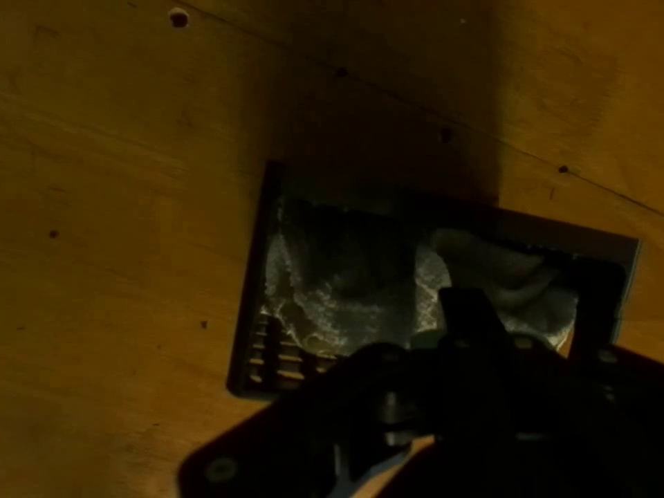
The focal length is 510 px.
<question>camera to the spot at pixel (21, 203) distance pls
Tell me briefly.</question>
<answer>The camera is 0.283 m from the spot at pixel (21, 203).</answer>
<question>Depth reading at the spot at pixel (104, 351)? Tell me briefly.</question>
<answer>Looks like 0.296 m.</answer>
<question>Where along the depth axis is the spot at pixel (137, 144), counting from the camera? Tell me briefly.</question>
<answer>0.283 m, roughly.</answer>
